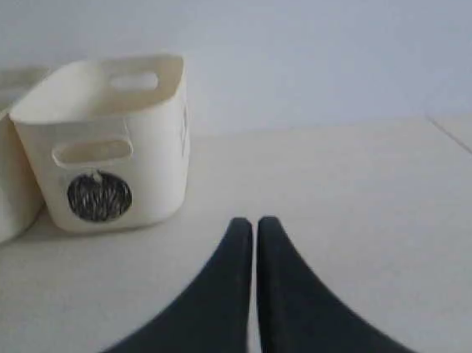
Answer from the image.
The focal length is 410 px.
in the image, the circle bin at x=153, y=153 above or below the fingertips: above
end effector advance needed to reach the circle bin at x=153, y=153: 31 cm
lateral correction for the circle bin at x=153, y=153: left
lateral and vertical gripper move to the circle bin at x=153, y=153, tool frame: left 11 cm, then down 10 cm
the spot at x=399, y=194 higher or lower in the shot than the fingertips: higher
